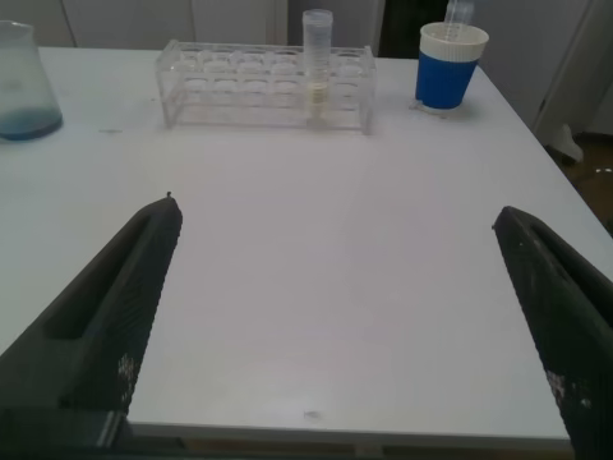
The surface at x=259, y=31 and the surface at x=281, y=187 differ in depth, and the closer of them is the surface at x=281, y=187.
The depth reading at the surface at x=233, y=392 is two hundred forty-seven millimetres.
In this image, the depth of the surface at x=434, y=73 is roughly four hundred ninety-five millimetres.
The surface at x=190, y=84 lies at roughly four hundred seventy-nine millimetres from the camera.
